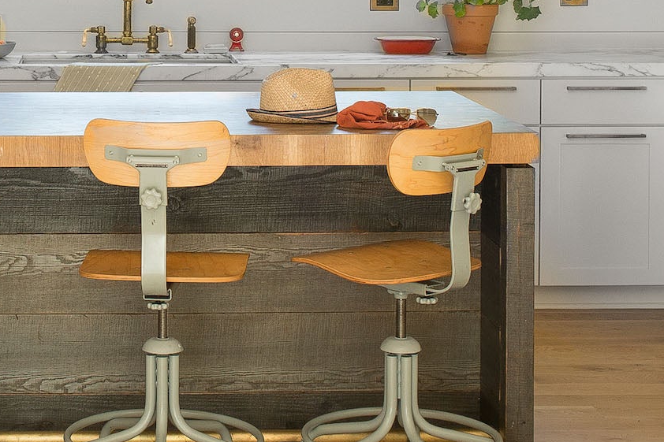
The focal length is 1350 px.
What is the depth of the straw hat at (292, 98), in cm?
343.4
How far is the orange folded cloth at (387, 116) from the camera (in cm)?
330.3
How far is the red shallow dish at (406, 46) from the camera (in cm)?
555.1
